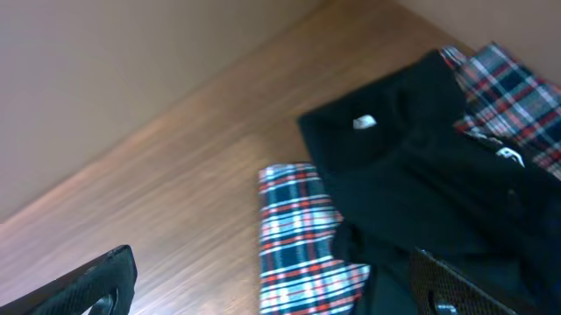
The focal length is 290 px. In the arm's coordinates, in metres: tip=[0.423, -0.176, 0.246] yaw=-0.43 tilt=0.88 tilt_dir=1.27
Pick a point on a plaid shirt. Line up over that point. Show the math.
Plaid shirt: at (310, 283)
Going straight down, the gripper lands at: (312, 281)
Offset right in the picture ≈ -0.002 m
Offset up in the picture ≈ -0.002 m
Picture right, in the arm's axes = (cos(yaw), sin(yaw)) = (cos(-0.43), sin(-0.43)) = (0.909, -0.417)
Picture up, in the arm's axes = (-sin(yaw), cos(yaw)) = (0.417, 0.909)
Move = offset right × picture right + offset up × picture up = -0.002 × (0.909, -0.417) + (-0.002) × (0.417, 0.909) = (-0.003, -0.001) m
New position = tip + move = (0.423, -0.176) + (-0.003, -0.001) = (0.420, -0.177) m
Length of the move = √((-0.003)² + (-0.001)²) = 0.003 m
Lined up to begin with (within 0.02 m)? 0.003 < 0.02, so yes
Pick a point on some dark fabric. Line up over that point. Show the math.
Dark fabric: at (429, 193)
Going straight down, the gripper lands at: (312, 281)
Offset right in the picture ≈ 0.121 m
Offset up in the picture ≈ 0.077 m
Picture right, in the arm's axes = (cos(yaw), sin(yaw)) = (cos(-0.43), sin(-0.43)) = (0.909, -0.417)
Picture up, in the arm's axes = (-sin(yaw), cos(yaw)) = (0.417, 0.909)
Move = offset right × picture right + offset up × picture up = 0.121 × (0.909, -0.417) + 0.077 × (0.417, 0.909) = (0.142, 0.020) m
New position = tip + move = (0.423, -0.176) + (0.142, 0.020) = (0.565, -0.156) m
Length of the move = √(0.142² + 0.020²) = 0.143 m
Lined up to begin with (within 0.02 m)? 0.143 ≥ 0.02, so no
